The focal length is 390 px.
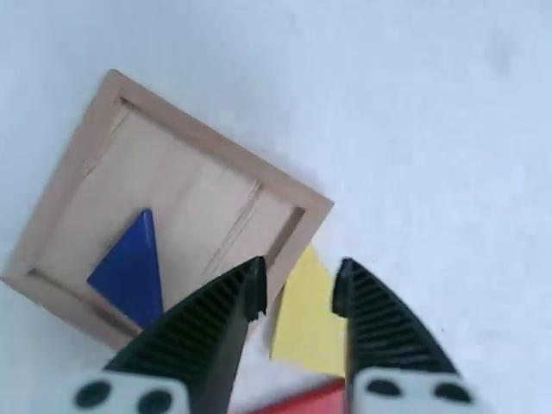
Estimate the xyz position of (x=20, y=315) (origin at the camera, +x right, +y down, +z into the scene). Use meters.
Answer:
(-0.135, 0.055, 0.199)

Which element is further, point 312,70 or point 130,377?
point 312,70

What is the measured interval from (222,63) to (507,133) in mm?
137

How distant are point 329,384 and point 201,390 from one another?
14.2 centimetres

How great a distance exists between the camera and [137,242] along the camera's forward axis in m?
0.187

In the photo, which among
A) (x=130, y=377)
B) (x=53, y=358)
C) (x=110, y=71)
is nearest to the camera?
(x=130, y=377)

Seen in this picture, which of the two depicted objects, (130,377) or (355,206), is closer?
(130,377)

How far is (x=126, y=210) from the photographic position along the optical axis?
0.620ft

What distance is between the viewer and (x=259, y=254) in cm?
19.3

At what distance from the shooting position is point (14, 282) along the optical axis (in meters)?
0.195

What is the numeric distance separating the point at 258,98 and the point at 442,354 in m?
0.134

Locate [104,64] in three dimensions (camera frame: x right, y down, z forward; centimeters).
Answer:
(-8.2, -6.6, 17.9)

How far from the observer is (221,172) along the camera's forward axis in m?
0.186

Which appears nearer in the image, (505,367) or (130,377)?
(130,377)

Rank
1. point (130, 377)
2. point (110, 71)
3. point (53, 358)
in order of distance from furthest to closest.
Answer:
point (53, 358) > point (110, 71) > point (130, 377)

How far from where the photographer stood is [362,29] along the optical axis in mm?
177

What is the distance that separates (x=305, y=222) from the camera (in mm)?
190

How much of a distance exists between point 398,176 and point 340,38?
0.069 m

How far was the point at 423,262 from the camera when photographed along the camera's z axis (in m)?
0.194

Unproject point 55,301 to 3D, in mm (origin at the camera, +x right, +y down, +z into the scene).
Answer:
(-115, 47, 196)

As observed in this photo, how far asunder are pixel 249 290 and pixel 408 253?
104mm

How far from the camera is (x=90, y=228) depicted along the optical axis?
19.1 cm

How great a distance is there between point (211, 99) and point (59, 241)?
4.03 inches
